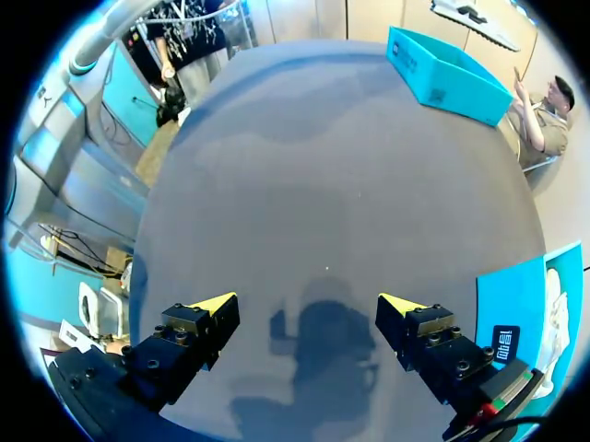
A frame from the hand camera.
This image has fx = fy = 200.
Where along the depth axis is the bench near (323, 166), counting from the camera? 30.5 centimeters
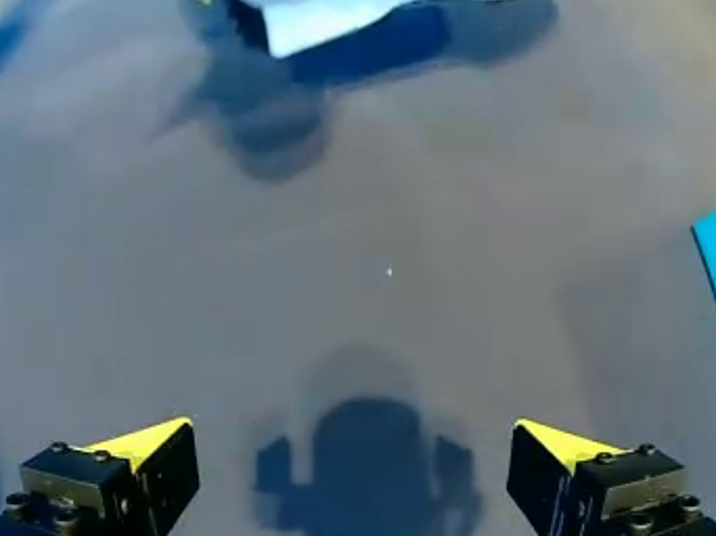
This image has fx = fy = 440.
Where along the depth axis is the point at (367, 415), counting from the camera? 24.6 centimeters
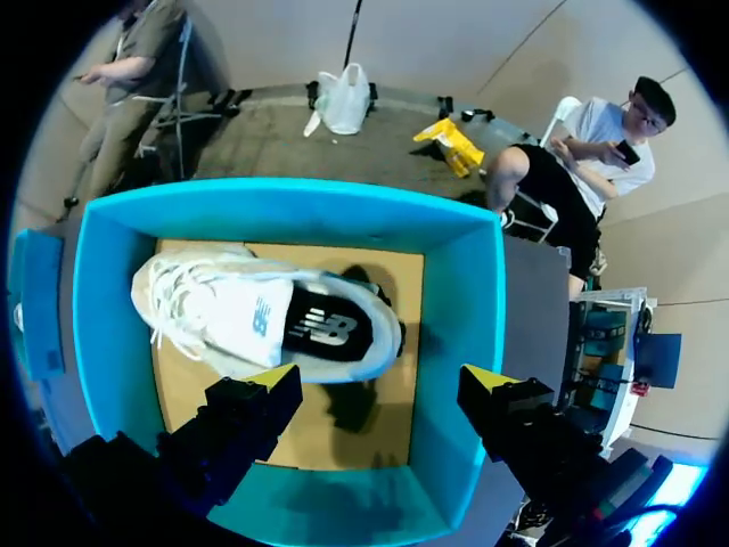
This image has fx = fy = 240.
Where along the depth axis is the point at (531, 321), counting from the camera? 32.7 centimeters
